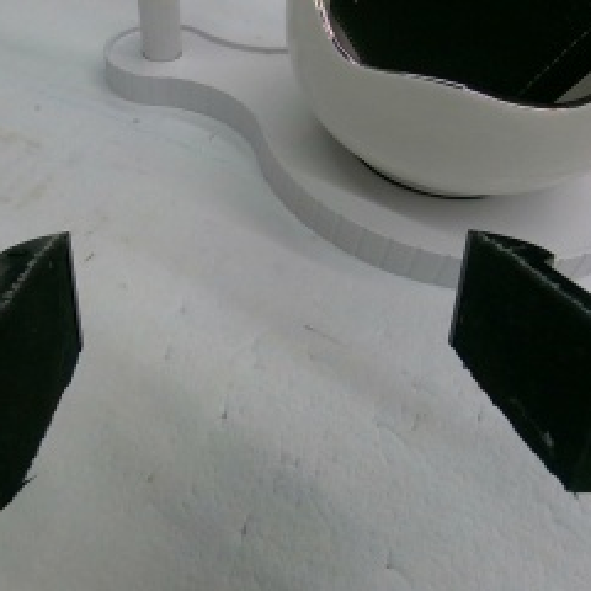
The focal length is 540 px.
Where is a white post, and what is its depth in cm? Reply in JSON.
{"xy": [156, 38], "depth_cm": 25.7}
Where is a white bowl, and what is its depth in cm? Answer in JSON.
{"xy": [464, 144], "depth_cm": 15.7}
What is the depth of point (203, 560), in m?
0.135
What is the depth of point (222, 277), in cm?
19.5
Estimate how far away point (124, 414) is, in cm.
16.0
